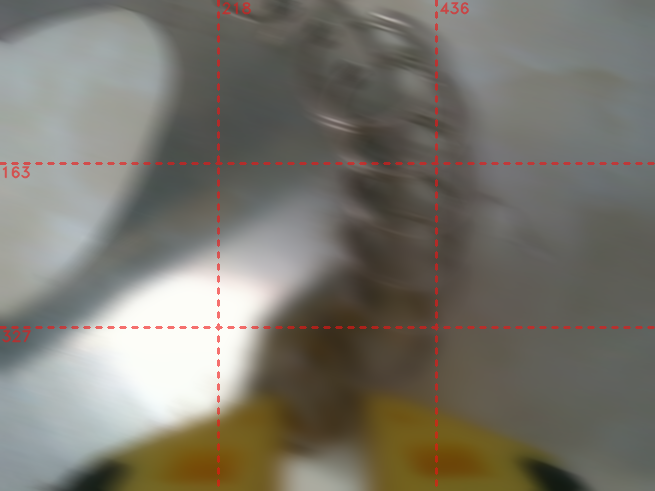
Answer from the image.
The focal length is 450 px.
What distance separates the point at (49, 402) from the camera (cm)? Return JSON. {"answer_cm": 11.1}
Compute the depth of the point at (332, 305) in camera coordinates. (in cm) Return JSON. {"answer_cm": 9.3}
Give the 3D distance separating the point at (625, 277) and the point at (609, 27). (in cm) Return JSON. {"answer_cm": 4.4}
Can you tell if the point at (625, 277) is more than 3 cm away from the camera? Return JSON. {"answer": true}
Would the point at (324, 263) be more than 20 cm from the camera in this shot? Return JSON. {"answer": false}
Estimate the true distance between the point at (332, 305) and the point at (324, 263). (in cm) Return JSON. {"answer_cm": 0.9}
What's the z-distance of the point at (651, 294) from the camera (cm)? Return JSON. {"answer_cm": 8.3}
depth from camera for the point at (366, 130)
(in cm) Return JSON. {"answer_cm": 8.4}
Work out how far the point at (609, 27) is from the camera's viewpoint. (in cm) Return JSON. {"answer_cm": 7.5}
